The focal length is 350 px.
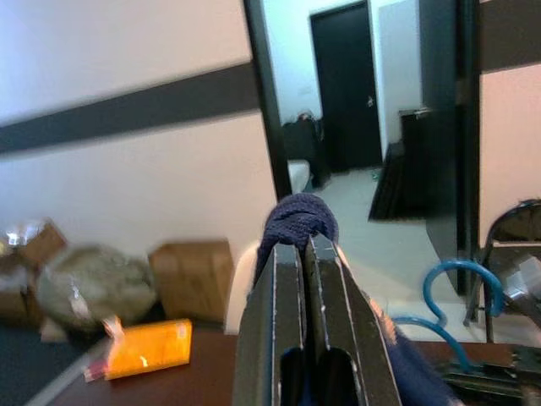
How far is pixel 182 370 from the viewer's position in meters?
0.555

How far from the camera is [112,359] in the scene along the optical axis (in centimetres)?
58.4

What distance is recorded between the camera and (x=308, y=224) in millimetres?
112

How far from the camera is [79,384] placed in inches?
22.28

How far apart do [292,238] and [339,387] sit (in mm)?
47

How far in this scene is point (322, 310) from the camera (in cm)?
7.2

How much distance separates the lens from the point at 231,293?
773mm

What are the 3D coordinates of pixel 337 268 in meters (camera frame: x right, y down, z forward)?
(0.015, 0.016, 0.083)

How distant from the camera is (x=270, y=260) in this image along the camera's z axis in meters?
0.088

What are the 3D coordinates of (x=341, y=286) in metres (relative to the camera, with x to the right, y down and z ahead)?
(0.015, 0.019, 0.078)

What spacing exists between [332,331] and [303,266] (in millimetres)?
26

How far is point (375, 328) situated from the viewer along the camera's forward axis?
6.9 cm

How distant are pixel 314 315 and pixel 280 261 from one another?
17 mm

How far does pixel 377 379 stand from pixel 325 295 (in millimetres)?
19

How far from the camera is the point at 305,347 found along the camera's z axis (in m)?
0.069

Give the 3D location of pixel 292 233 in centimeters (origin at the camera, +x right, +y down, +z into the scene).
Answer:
(0.6, 1.0, 10.8)
